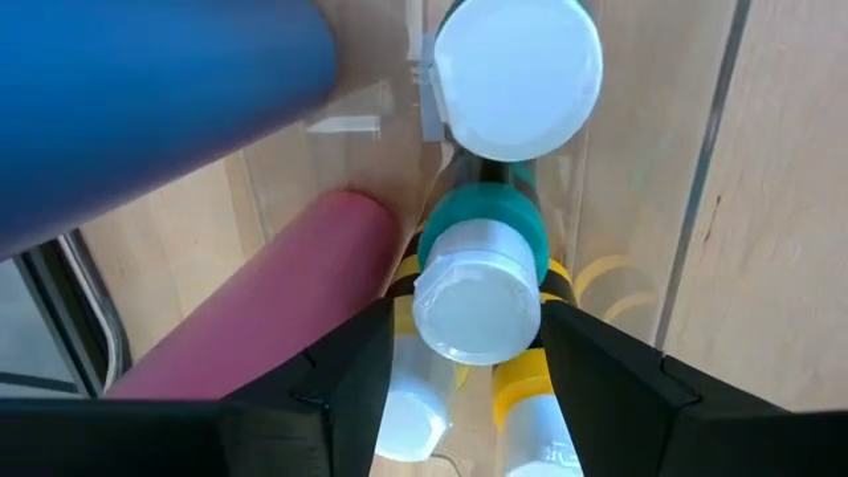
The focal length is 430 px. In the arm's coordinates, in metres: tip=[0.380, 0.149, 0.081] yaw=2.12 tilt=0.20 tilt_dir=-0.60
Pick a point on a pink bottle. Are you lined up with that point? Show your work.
Pink bottle: at (265, 333)
Where the gripper would land: (467, 317)
Gap right in the image ≈ -0.049 m
Gap up in the image ≈ -0.001 m
Image right, in the arm's axes = (cos(yaw), sin(yaw)) = (cos(2.12), sin(2.12)) = (-0.522, 0.853)
Image up, in the arm's axes = (-sin(yaw), cos(yaw)) = (-0.853, -0.522)
Move = gap right × image right + gap up × image up = -0.049 × (-0.522, 0.853) + (-0.001) × (-0.853, -0.522) = (0.026, -0.041) m
Target = tip + move = (0.380, 0.149) + (0.026, -0.041) = (0.406, 0.108) m
Length of the move = √(0.026² + (-0.041)²) = 0.049 m
Lined up (within 0.02 m)? 0.049 ≥ 0.02, so no
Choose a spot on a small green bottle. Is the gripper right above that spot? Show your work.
Small green bottle: at (478, 225)
Where the gripper would land: (467, 317)
Gap right in the image ≈ 0.002 m
Gap up in the image ≈ 0.028 m
Image right, in the arm's axes = (cos(yaw), sin(yaw)) = (cos(2.12), sin(2.12)) = (-0.522, 0.853)
Image up, in the arm's axes = (-sin(yaw), cos(yaw)) = (-0.853, -0.522)
Move = gap right × image right + gap up × image up = 0.002 × (-0.522, 0.853) + 0.028 × (-0.853, -0.522) = (-0.025, -0.013) m
Target = tip + move = (0.380, 0.149) + (-0.025, -0.013) = (0.355, 0.136) m
Length of the move = √((-0.025)² + (-0.013)²) = 0.028 m
Lined up (within 0.02 m)? 0.028 ≥ 0.02, so no
